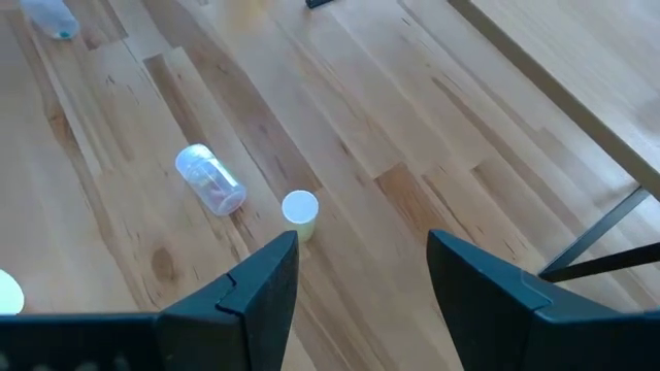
Input: Which side edge of the image, left or right, would the white cap at (12,299) reach first if pushed sideways along the shortest route out?
Output: Left.
Input: Pushing the white cap at (12,299) from its left side in the image, would it travel toward the edge or the middle of the photo?
Output: The middle.
